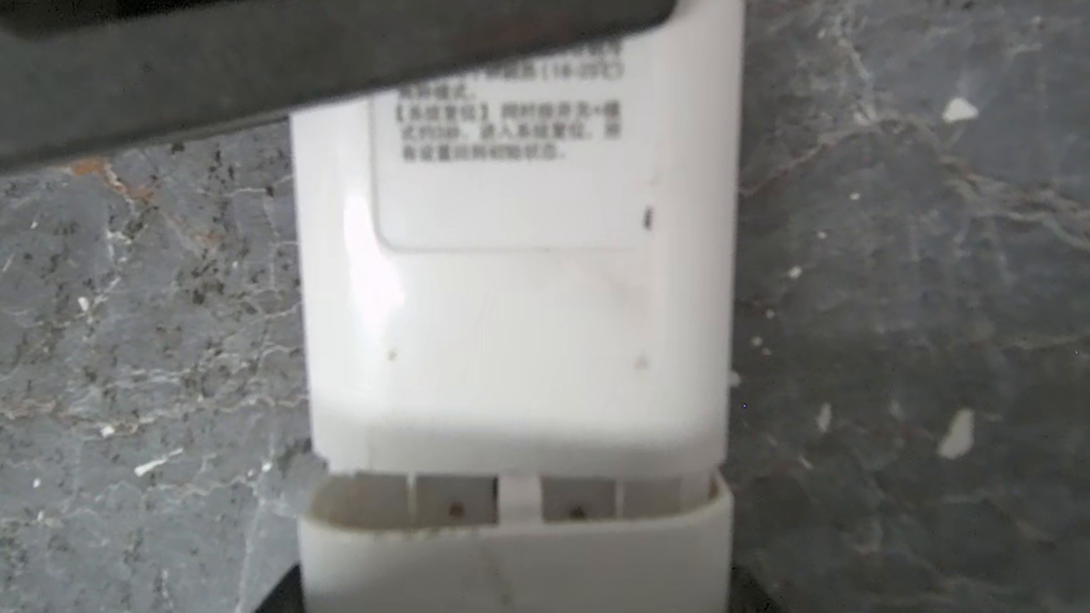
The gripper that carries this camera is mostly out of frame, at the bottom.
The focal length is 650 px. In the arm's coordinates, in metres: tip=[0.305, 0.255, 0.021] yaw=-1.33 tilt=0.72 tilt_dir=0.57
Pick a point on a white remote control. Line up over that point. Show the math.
White remote control: at (515, 295)
Where the gripper would land: (515, 597)
Error right in the image ≈ 0.007 m
Error up in the image ≈ 0.037 m
Image right, in the arm's axes = (cos(yaw), sin(yaw)) = (cos(-1.33), sin(-1.33)) = (0.238, -0.971)
Image up, in the arm's axes = (-sin(yaw), cos(yaw)) = (0.971, 0.238)
Move = error right × image right + error up × image up = 0.007 × (0.238, -0.971) + 0.037 × (0.971, 0.238) = (0.038, 0.002) m
Goal = tip + move = (0.305, 0.255) + (0.038, 0.002) = (0.343, 0.257) m
Distance to move = √(0.038² + 0.002²) = 0.038 m
Lined up already (within 0.02 m)? 0.038 ≥ 0.02, so no
